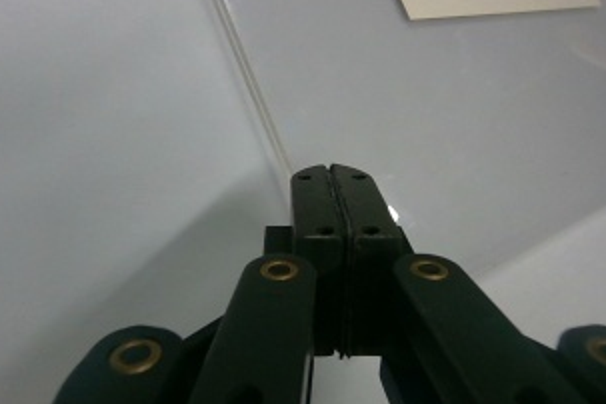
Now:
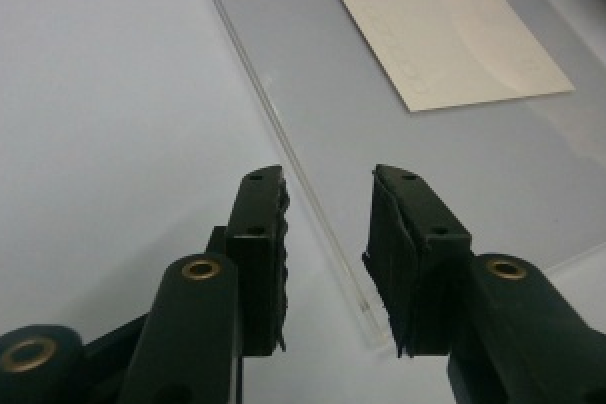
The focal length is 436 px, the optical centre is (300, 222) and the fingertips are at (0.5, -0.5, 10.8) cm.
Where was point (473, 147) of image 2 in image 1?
[482, 73]
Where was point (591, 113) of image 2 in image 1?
out of view
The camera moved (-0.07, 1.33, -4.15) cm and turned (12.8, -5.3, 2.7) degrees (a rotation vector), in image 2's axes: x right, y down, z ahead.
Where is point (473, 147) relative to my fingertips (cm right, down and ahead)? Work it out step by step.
Match in image 1: (482, 73)
Lens distortion: small
Corrected for the turn = (482, 73) rotated by (-12.8, 5.3, -2.7) degrees = (515, 163)
Parallax in x = 515 − 473 = 42 px
Pixels from centre = 515 − 300 = 215 px
Depth = (focal length × move right − pixels from centre × move ahead) ÷ parallax = (436 × (-0.07) − 215 × (-4.15)) ÷ 42 = (-30.52 − (-892.25)) ÷ 42 = 861.73 ÷ 42 = 20.5 cm
Right of the camera = (x − centre x) × depth ÷ focal length = (473 − 300) × 20.5 ÷ 436 = 8.1 cm
Down from the camera = (y − centre y) × depth ÷ focal length = (147 − 222) × 20.5 ÷ 436 = -3.5 cm
From the fingertips = (right, down, depth) − fingertips = (8.1, -3.5, 20.5) − (0.5, -0.5, 10.8) = (7.6, -3.0, 9.7) cm
Between the fingers? no
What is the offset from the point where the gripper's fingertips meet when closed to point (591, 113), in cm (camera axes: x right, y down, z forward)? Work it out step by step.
Match in image 1: out of view, so can't triangulate
Estimated depth ≈ 26.0 cm
Right of the camera ≈ 17.5 cm
Down from the camera ≈ -6.6 cm
From the fingertips = (right, down, depth) − fingertips = (17.5, -6.6, 26.0) − (0.5, -0.5, 10.8) = (17.0, -6.1, 15.2) cm
Between the fingers? no
